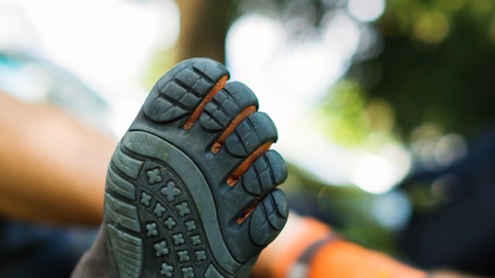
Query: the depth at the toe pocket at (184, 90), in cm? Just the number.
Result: 67.4
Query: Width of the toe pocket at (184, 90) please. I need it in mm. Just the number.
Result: 31
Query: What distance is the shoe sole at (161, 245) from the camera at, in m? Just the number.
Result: 0.694
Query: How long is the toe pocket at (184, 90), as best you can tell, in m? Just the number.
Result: 0.058
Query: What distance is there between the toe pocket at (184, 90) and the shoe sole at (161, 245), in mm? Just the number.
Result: 101
